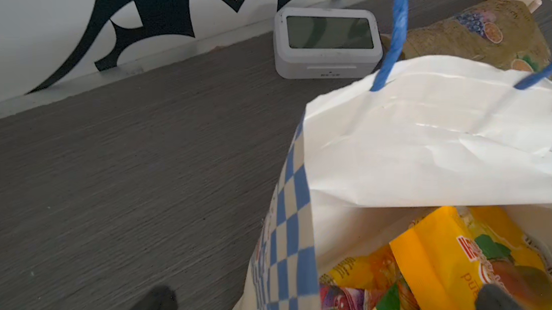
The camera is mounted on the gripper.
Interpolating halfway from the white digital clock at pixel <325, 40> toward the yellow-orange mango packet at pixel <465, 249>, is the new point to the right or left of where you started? right
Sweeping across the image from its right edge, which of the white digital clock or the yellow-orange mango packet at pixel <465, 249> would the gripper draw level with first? the yellow-orange mango packet
